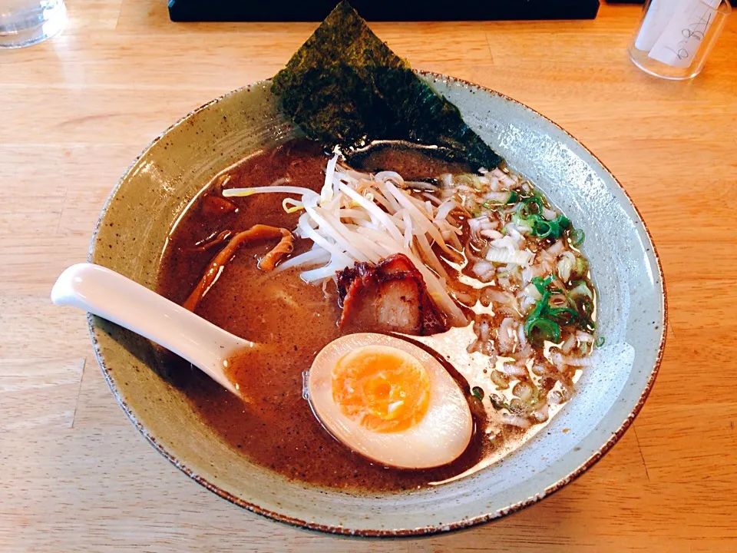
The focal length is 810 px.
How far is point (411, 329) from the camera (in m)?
0.331
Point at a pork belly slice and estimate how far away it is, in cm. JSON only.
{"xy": [387, 299], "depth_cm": 32.9}
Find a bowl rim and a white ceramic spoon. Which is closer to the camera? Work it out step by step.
Bowl rim: at (409, 530), depth: about 25.2 cm
White ceramic spoon: at (150, 317), depth: about 29.4 cm
Compare the depths: 25.2 < 29.4
Answer: bowl rim
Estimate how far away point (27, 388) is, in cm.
33.0
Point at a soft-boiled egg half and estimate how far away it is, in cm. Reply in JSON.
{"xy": [390, 402], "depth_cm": 30.5}
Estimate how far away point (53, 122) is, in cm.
43.2
